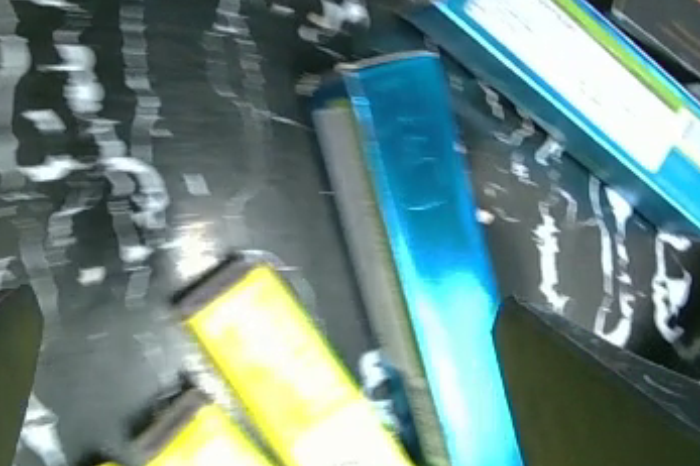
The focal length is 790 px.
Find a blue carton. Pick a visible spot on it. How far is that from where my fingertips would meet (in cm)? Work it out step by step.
Where the fingertips would meet: at (271, 315), depth ≈ 14.9 cm
Blue carton: at (501, 13), depth ≈ 33.9 cm
Forward = object depth − fingertip depth = 33.9 − 14.9 = 19.0 cm
Right of the fingertips ≈ 9.7 cm
Down from the fingertips ≈ -10.6 cm
Total distance = √(forward² + right² + down²) = √(19.0² + 9.7² + (-10.6)²) = 23.8 cm
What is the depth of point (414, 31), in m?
0.373
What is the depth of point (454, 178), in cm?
32.6
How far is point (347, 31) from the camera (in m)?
0.364
